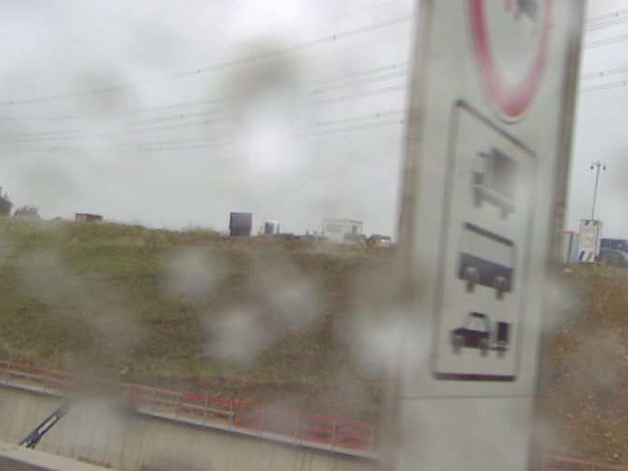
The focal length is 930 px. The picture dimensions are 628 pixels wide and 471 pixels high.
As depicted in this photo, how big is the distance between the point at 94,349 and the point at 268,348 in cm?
1304

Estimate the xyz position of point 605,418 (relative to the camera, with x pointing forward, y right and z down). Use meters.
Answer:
(40.60, 12.80, 7.76)

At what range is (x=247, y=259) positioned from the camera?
6542 cm

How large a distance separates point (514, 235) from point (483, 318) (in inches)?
11.3

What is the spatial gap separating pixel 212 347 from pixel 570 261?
175 ft

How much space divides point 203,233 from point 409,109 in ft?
247

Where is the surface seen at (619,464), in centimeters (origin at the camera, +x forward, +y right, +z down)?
(3430, 1139, 824)

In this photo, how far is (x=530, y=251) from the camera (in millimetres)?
2965

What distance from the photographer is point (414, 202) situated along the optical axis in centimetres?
238

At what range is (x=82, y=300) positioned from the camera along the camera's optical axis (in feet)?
220

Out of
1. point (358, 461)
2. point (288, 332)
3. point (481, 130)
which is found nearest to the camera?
point (481, 130)

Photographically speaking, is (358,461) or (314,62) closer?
(314,62)

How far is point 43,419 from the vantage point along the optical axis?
175 feet

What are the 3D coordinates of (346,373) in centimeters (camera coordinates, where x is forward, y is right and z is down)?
(4866, 170, 700)

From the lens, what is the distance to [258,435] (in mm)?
43817

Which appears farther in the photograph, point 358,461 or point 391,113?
point 358,461

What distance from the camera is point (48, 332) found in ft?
208

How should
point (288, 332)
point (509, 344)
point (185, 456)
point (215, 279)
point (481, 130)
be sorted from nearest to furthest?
point (481, 130), point (509, 344), point (185, 456), point (288, 332), point (215, 279)

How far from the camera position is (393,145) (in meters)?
2.50

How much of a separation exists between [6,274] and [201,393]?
3237 centimetres

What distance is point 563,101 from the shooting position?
3180mm

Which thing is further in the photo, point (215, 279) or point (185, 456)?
point (215, 279)

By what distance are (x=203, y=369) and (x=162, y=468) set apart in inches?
300
